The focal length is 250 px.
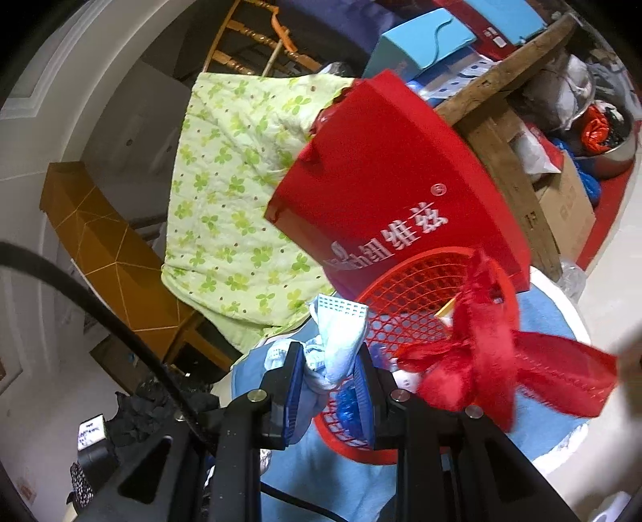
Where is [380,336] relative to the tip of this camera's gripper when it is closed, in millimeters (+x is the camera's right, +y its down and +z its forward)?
(79, 41, 211)

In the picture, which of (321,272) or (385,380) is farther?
(321,272)

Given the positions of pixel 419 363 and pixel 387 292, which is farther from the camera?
pixel 387 292

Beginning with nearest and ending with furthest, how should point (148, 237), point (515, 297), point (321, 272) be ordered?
point (515, 297) → point (321, 272) → point (148, 237)

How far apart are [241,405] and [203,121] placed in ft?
4.886

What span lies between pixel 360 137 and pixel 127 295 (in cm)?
155.7

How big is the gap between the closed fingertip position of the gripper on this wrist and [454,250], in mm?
189

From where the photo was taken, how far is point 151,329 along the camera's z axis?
1210 millimetres

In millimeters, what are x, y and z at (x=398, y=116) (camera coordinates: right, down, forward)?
(68, -155, 184)

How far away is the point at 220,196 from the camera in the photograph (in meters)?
1.155

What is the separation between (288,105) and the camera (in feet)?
2.015

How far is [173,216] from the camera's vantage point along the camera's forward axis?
48.19 inches

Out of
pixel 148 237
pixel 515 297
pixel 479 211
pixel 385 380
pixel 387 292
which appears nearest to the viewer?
pixel 385 380

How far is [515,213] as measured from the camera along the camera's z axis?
0.406 meters

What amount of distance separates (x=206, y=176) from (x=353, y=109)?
121.5cm

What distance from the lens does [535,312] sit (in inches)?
8.77

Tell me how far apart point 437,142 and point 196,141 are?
1366 millimetres

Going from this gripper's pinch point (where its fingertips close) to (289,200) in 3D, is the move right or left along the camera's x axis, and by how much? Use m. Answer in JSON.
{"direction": "left", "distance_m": 0.047}

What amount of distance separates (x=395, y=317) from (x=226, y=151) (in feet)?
3.957

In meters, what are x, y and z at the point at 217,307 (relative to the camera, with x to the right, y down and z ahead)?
(-0.575, 0.136, 1.227)

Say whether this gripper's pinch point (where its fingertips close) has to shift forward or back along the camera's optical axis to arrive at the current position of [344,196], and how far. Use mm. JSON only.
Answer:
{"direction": "forward", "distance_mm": 141}

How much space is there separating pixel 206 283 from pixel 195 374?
0.576 metres

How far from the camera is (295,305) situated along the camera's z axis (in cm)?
111.4

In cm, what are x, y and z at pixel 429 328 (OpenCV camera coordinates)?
(15.0, 6.6, 32.9)

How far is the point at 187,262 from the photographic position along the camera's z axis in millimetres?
1272

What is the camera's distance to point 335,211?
29.1cm

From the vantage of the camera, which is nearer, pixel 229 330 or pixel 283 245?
pixel 283 245
